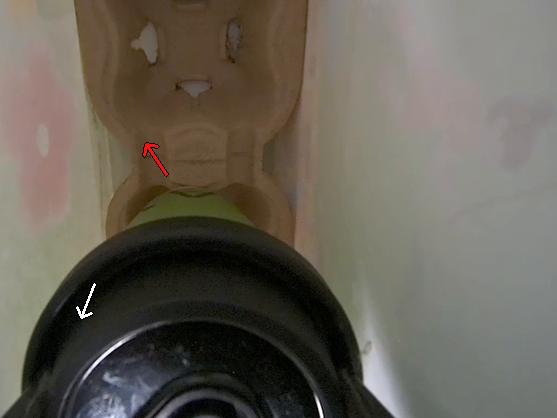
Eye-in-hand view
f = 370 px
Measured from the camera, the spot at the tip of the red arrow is 7.4 inches away.
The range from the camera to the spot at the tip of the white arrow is 2.8 inches.
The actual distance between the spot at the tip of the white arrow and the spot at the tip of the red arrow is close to 5.2 inches.
